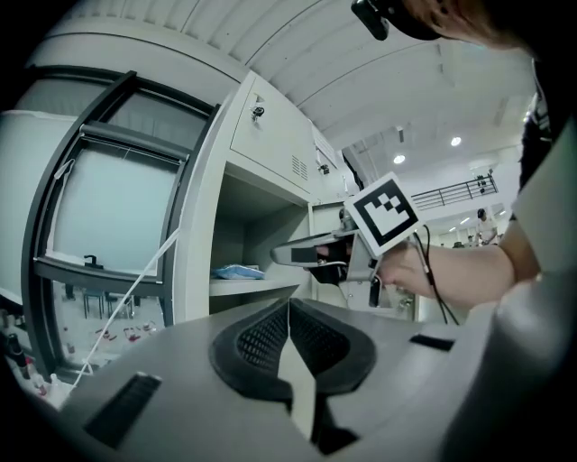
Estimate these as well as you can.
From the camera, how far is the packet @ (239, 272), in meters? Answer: Estimated at 0.304 m.
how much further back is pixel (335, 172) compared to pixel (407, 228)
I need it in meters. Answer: 0.519 m farther.
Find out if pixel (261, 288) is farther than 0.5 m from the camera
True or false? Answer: false
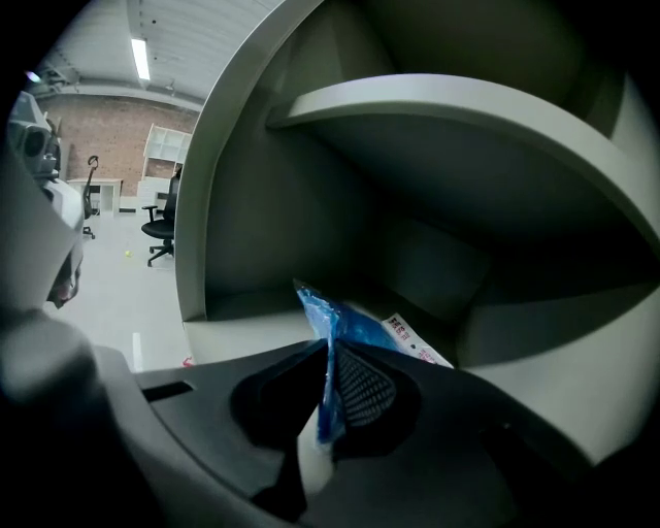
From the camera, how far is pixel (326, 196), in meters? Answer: Estimated at 0.211 m.
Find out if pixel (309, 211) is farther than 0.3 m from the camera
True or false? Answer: false
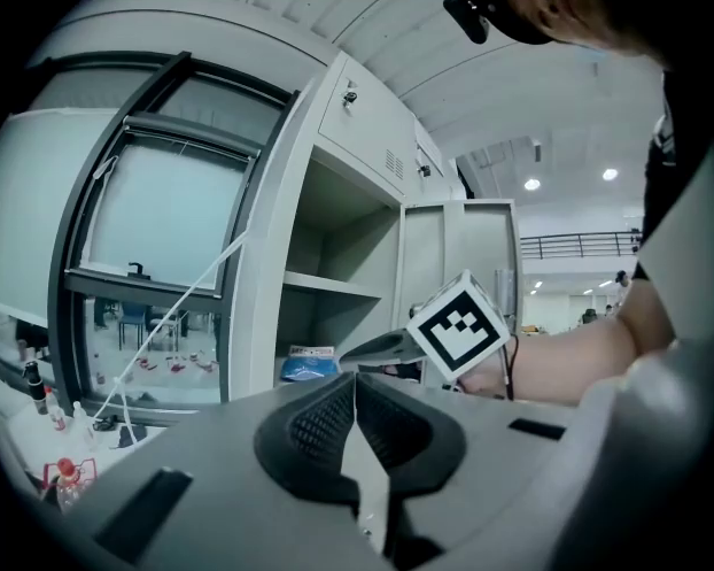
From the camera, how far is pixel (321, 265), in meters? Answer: Estimated at 0.684 m.
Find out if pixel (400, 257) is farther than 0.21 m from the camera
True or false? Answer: true
